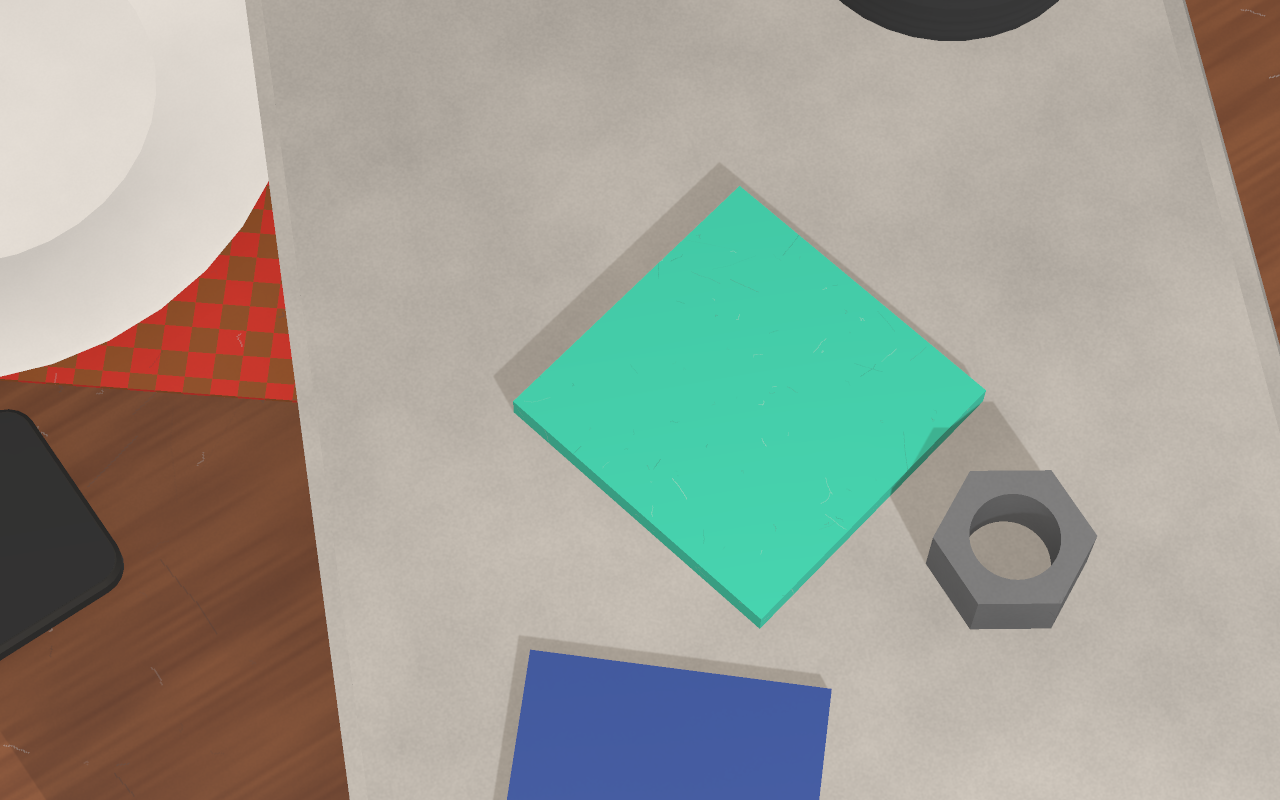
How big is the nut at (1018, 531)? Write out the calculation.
True span ≈ 4.0 cm
Edges: (968, 626), (1051, 470)
Span in pixels = sqrt((1051 - 968)^2 + (626 - 470)^2) = 177 px
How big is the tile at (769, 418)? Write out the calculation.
True span ≈ 7.9 cm
Edges: (627, 293), (874, 511)
Span in pixels = sqrt((874 - 627)^2 + (511 - 293)^2) = 329 px
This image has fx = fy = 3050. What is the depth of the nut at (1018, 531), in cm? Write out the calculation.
Distance from the camera = focal length * true span / span in pixels = 3050 * 4.0 / 177 = 68.9 cm
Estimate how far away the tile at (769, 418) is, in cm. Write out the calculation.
Distance from the camera = focal length * true span / span in pixels = 3050 * 7.9 / 329 = 73.2 cm
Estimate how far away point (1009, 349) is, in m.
0.723
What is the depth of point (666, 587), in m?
0.698
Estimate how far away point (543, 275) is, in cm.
72.9
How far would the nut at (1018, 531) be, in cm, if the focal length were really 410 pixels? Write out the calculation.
Distance from the camera = focal length * true span / span in pixels = 410 * 4.0 / 177 = 9.3 cm
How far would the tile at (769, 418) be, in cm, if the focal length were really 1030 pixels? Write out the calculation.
Distance from the camera = focal length * true span / span in pixels = 1030 * 7.9 / 329 = 24.7 cm
